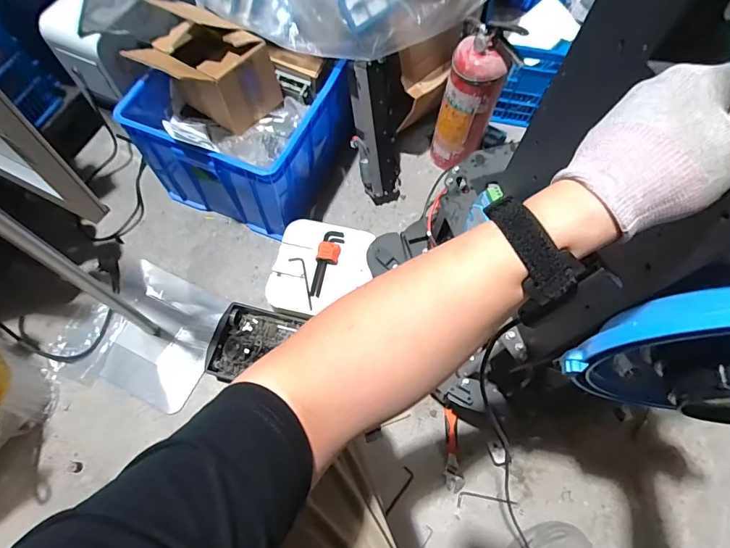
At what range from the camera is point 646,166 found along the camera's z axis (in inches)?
9.30

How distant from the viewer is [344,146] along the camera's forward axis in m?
1.218

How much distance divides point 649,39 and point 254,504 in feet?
1.346

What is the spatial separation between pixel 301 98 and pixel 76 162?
27.06 inches

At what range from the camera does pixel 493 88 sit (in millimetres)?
996

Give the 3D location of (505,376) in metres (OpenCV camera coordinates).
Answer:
(0.272, 0.199, 0.808)

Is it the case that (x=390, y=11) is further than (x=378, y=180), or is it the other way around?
(x=378, y=180)

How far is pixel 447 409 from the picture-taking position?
3.140 feet

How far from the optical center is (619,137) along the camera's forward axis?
0.821ft

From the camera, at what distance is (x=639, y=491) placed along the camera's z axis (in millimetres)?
910

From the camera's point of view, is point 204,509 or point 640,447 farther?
point 640,447

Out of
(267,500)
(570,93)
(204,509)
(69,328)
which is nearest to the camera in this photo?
(204,509)

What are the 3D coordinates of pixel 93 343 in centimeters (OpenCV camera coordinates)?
(-65.1, 16.5, 97.5)

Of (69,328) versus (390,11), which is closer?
(390,11)

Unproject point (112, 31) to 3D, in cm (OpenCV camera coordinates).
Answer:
(-60.9, -58.4, 98.4)

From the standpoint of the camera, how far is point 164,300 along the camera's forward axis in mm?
1045

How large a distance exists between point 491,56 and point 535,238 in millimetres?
840

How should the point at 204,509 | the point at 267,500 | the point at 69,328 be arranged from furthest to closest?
the point at 69,328, the point at 267,500, the point at 204,509

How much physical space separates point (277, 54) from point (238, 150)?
28.3 cm

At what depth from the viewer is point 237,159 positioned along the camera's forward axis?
932mm

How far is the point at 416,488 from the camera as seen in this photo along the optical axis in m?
0.897

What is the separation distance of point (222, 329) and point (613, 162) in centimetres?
89.1

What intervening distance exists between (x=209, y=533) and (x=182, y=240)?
1.053m
